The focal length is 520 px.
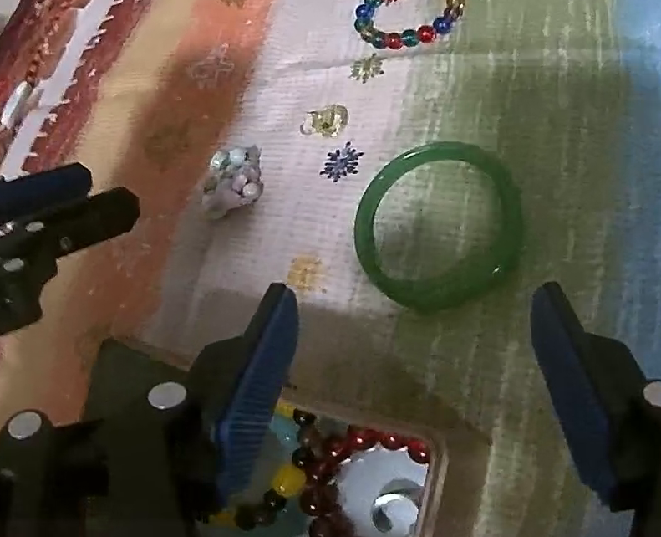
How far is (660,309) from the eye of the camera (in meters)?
0.161

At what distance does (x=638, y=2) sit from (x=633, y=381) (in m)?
0.212

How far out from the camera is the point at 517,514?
168 mm

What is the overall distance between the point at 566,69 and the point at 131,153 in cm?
28.6

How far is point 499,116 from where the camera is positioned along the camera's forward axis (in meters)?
0.217

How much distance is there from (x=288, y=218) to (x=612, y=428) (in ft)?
0.666

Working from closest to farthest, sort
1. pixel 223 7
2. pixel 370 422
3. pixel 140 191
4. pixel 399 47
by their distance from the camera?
pixel 370 422, pixel 399 47, pixel 140 191, pixel 223 7

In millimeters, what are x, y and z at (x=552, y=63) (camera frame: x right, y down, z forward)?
(103, -94, 209)

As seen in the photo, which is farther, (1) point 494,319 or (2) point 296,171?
(2) point 296,171

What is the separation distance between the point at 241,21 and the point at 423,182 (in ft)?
0.664

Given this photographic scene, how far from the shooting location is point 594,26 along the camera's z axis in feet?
0.663

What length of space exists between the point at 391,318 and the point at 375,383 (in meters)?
0.029

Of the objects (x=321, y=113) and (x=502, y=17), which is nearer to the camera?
(x=502, y=17)

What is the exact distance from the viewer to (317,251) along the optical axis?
0.242 meters

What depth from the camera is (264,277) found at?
0.252 metres

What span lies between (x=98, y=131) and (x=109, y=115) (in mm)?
16

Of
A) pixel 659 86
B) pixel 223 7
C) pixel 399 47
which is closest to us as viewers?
pixel 659 86

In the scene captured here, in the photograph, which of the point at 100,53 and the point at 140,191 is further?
the point at 100,53

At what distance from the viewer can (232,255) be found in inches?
10.48

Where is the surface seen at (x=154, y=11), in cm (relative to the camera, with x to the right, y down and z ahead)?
(-17.0, -22.3, 40.7)

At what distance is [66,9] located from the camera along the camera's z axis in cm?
51.8

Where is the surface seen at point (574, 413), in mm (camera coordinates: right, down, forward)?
(43, 28, 84)

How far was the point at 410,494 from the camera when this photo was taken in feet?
0.617
